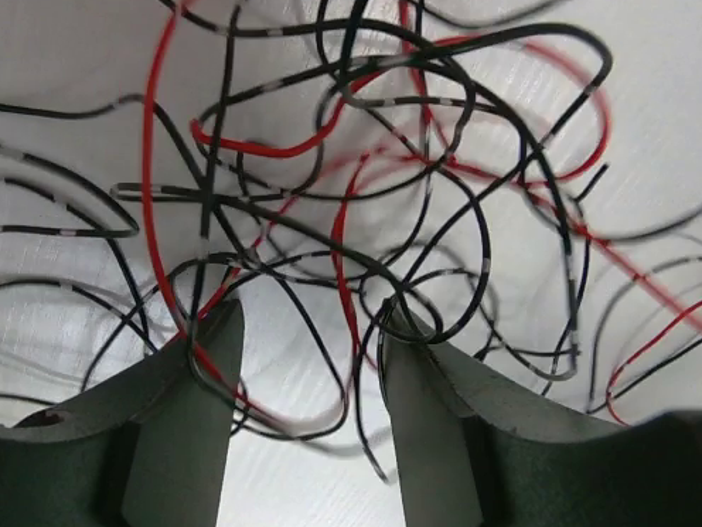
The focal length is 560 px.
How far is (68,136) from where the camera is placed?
0.367 feet

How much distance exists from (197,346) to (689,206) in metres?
0.153

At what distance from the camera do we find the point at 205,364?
0.339ft

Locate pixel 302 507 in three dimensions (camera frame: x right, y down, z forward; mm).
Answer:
(-20, 94, 210)

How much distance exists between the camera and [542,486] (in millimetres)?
48

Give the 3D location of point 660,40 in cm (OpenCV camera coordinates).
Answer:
(7.5, -5.5, 13.9)

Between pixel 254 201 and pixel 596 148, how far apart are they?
93 millimetres

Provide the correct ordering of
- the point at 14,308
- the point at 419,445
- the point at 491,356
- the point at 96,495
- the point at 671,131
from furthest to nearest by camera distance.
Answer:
the point at 491,356 > the point at 671,131 > the point at 14,308 > the point at 419,445 > the point at 96,495

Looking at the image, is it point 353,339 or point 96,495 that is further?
point 353,339

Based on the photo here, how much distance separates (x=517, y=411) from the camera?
0.077 m

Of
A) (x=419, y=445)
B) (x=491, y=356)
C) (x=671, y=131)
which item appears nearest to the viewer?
(x=419, y=445)

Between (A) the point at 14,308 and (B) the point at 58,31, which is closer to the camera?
(B) the point at 58,31

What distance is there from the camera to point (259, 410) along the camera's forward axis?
17.4 centimetres

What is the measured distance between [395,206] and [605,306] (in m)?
0.090

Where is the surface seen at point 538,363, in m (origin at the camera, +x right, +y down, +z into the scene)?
(0.064, 0.035, 0.197)

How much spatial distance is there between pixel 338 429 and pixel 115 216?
0.107 m

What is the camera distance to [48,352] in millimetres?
140

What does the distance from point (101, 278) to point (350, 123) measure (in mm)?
72

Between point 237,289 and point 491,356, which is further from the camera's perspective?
point 491,356

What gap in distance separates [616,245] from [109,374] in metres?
0.156

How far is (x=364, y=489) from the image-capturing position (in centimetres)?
21.4

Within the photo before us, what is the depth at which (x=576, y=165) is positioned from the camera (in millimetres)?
153

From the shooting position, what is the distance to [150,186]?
4.85 inches
